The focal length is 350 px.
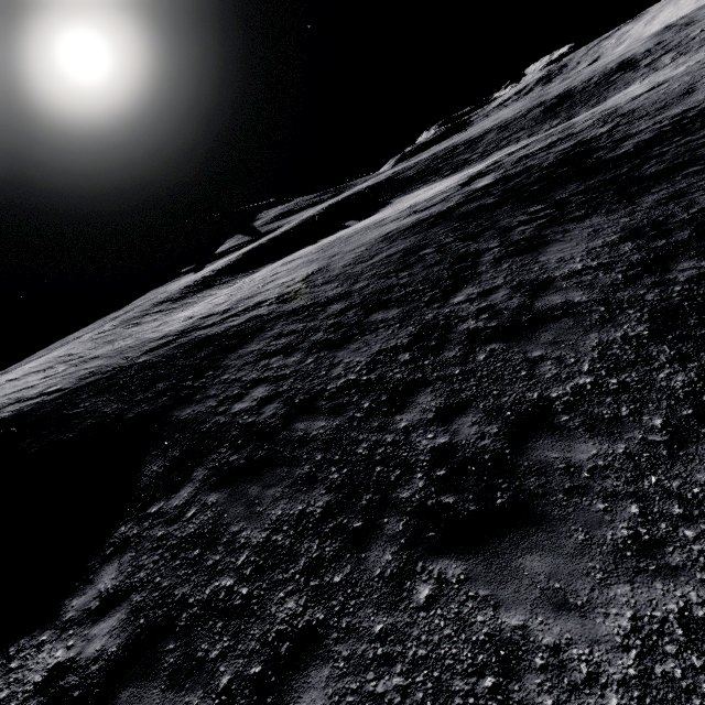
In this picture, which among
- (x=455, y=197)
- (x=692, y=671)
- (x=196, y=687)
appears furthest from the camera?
(x=455, y=197)

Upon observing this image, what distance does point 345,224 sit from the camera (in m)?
31.8

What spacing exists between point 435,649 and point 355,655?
0.82 m

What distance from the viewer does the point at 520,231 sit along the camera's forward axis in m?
11.0

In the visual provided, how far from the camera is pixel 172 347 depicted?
1293 centimetres

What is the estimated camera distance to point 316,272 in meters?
15.9

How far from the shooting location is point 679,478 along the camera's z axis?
12.4ft

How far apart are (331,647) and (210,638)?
1.59m

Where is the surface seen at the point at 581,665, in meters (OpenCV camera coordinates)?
(1.89, 2.60, 2.92)

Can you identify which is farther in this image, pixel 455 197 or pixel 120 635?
pixel 455 197

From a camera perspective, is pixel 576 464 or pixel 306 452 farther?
pixel 306 452

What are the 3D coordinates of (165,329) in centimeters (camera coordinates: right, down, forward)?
(-886, -107, 1672)

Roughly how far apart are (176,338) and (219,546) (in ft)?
35.4

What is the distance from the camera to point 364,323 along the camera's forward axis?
376 inches

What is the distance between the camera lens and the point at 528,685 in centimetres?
294

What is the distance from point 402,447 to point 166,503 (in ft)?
14.8

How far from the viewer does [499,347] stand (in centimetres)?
665

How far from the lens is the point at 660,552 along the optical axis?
3330 mm

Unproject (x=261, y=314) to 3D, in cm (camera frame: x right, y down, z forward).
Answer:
(-338, -141, 1310)

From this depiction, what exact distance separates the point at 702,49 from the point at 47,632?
50156mm

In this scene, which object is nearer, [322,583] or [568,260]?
[322,583]

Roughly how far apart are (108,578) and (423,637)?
509 centimetres

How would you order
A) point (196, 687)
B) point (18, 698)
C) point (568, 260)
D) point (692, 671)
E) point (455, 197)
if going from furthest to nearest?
point (455, 197) → point (568, 260) → point (18, 698) → point (196, 687) → point (692, 671)
